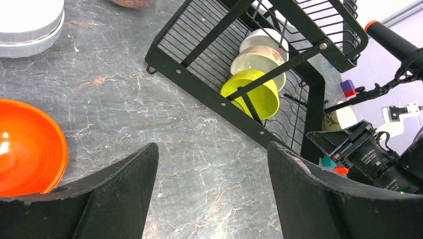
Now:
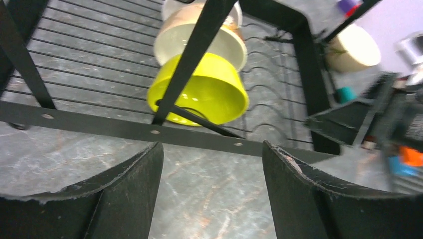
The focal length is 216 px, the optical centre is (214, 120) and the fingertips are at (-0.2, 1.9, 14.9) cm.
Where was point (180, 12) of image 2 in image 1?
[255, 48]
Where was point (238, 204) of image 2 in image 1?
[239, 205]
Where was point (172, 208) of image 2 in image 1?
[199, 192]
